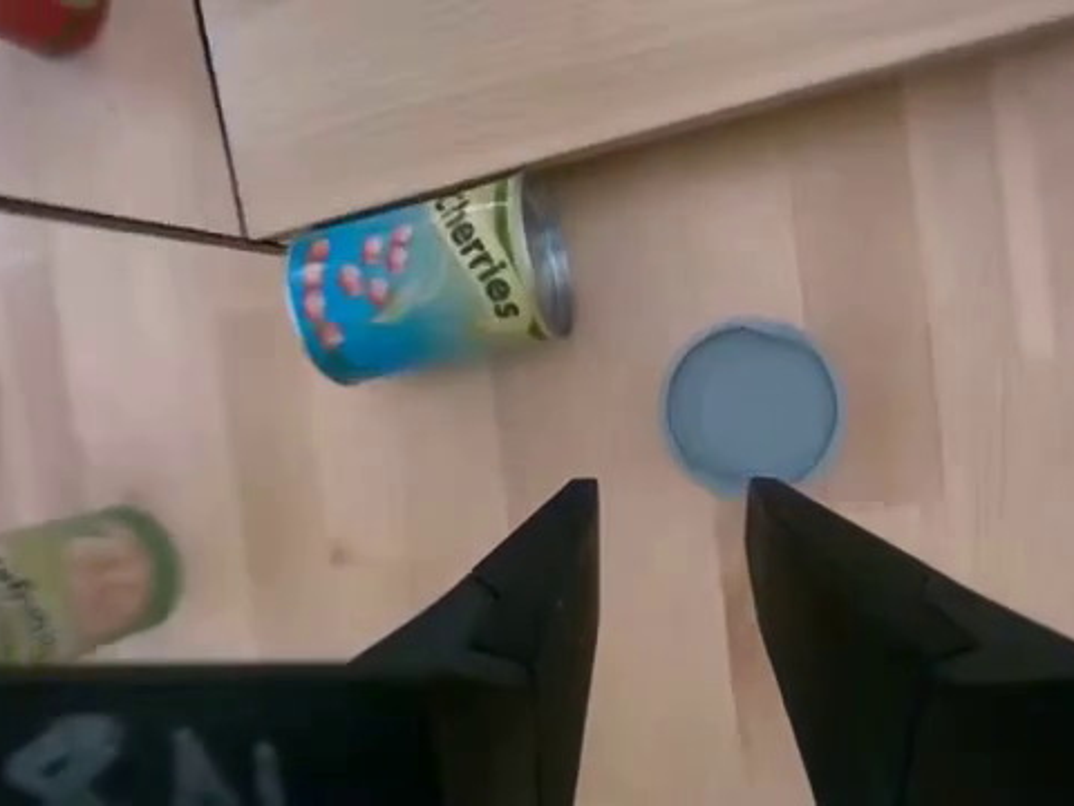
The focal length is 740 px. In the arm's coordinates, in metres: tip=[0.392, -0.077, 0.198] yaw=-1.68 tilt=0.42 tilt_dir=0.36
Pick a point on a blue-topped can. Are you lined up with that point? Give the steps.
Blue-topped can: at (750, 408)
Spot straight below the gripper: (717, 463)
Offset right in the image ≈ 0.011 m
Offset up in the image ≈ 0.019 m
Image right, in the arm's axes = (cos(yaw), sin(yaw)) = (cos(-1.68), sin(-1.68)) = (-0.109, -0.994)
Image up, in the arm's axes = (-sin(yaw), cos(yaw)) = (0.994, -0.109)
Move = offset right × image right + offset up × image up = 0.011 × (-0.109, -0.994) + 0.019 × (0.994, -0.109) = (0.018, -0.013) m
Target = tip + move = (0.392, -0.077) + (0.018, -0.013) = (0.410, -0.090) m
Length of the move = √(0.018² + (-0.013)²) = 0.022 m
Lined up (within 0.02 m)? 0.022 ≥ 0.02, so no
